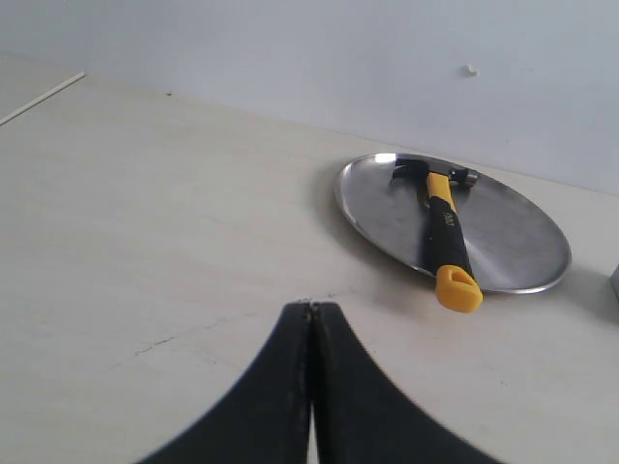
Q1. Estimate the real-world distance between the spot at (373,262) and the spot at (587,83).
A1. 404 millimetres

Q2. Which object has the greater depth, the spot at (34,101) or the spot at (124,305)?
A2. The spot at (34,101) is the more distant one.

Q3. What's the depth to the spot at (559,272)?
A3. Approximately 484 millimetres.

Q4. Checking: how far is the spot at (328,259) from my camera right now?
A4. The depth is 439 millimetres.

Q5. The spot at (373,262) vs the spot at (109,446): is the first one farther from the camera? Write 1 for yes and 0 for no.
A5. 1

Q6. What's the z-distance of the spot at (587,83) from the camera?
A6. The spot at (587,83) sits about 619 millimetres away.

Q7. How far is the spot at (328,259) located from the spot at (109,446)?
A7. About 232 millimetres, straight-line.

